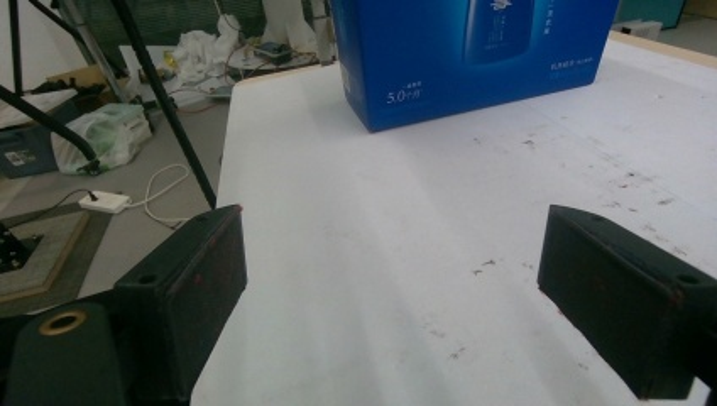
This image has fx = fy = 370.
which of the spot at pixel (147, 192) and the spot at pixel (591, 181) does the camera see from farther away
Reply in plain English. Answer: Probably the spot at pixel (147, 192).
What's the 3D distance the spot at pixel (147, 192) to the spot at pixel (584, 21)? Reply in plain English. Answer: roughly 206.8 cm
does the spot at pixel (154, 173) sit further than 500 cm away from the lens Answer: No.
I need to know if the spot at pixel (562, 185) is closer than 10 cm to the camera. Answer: No.
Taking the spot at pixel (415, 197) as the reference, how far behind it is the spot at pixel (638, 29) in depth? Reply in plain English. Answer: It's 205.2 cm deeper.
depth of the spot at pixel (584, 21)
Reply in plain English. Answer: The spot at pixel (584, 21) sits about 37.3 cm away.
